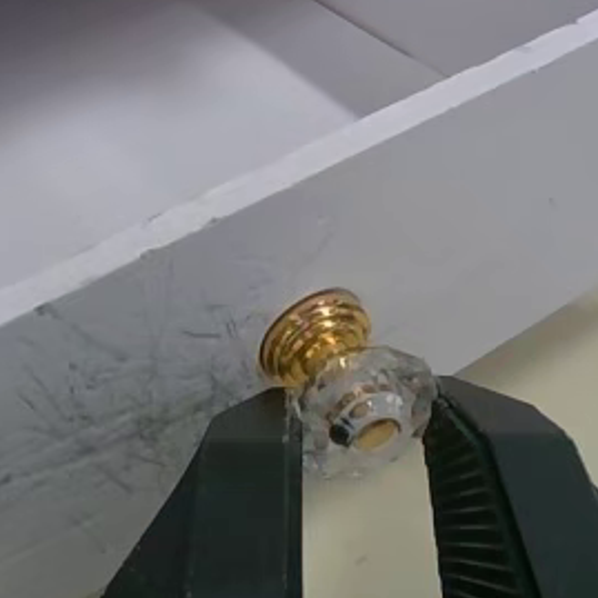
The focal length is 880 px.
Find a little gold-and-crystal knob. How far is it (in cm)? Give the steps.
Location: (363, 399)
Edges: (311, 296), (389, 460)
Size in pixels = √((389 - 311)² + (460 - 296)²) = 182 px
Real size ≈ 2.0 cm
Depth = focal length · real size / size in pixels = 880 · 2.0 / 182 = 9.7 cm
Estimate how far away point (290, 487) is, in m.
0.07
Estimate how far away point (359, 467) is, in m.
0.10
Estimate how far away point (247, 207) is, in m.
0.08
